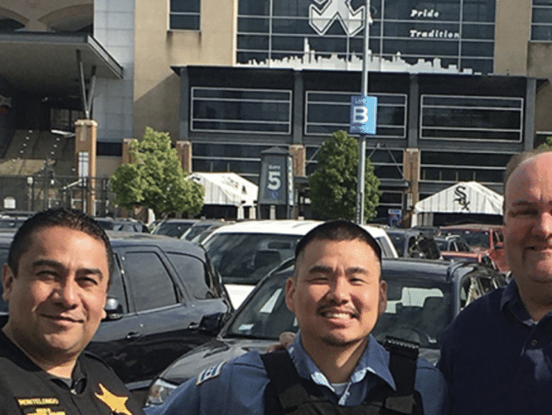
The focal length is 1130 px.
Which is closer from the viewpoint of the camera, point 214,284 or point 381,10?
point 214,284

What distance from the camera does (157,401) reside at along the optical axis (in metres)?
6.88

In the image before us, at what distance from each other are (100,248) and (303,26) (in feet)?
218

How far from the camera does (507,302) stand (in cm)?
318

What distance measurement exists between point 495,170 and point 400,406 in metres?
66.3

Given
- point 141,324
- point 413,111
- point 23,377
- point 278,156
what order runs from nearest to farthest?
point 23,377, point 141,324, point 278,156, point 413,111

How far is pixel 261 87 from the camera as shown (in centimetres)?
6873

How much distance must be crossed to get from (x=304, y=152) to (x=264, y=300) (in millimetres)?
60125

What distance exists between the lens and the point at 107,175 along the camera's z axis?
234 feet

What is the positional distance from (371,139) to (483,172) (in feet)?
23.1

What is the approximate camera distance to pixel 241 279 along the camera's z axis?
13653mm

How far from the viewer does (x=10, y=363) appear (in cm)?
279

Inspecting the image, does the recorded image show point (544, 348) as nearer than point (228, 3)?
Yes

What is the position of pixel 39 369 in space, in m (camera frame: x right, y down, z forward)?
(-0.59, 0.41, 2.85)

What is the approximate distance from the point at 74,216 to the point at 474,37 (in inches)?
2643

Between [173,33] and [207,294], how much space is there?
2417 inches

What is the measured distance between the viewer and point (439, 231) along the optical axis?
33.1m

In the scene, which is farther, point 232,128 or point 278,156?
point 232,128

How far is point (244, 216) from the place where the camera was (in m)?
65.6

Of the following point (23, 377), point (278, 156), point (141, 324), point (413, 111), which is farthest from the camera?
point (413, 111)

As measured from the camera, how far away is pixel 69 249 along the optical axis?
9.67 ft

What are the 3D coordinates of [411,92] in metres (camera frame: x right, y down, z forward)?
(8.11, -6.91, 67.98)

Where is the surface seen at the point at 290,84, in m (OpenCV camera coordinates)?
(0.90, -7.43, 68.68)
